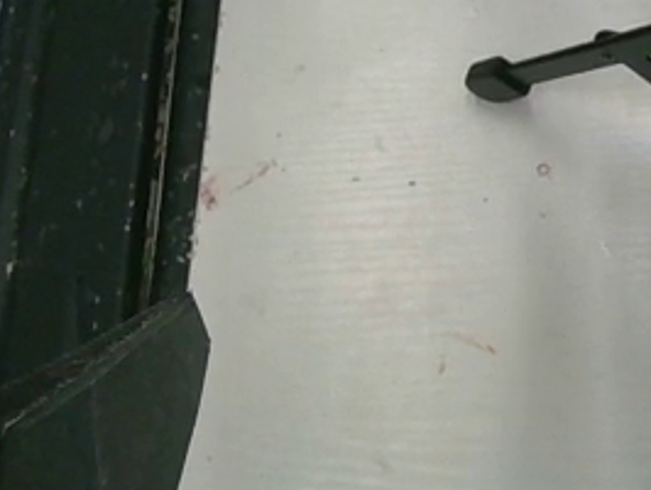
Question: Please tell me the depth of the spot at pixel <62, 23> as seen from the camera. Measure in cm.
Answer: Roughly 37.5 cm.

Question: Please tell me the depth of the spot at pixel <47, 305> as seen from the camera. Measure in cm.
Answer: Roughly 34.3 cm.

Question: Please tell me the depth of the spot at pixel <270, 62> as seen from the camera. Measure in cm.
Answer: Roughly 34.4 cm.

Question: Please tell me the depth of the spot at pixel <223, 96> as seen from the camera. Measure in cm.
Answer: Roughly 34.6 cm.

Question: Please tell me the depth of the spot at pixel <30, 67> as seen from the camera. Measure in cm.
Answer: Roughly 37.3 cm.

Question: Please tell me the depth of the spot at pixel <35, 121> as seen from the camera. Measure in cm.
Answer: Roughly 36.5 cm.

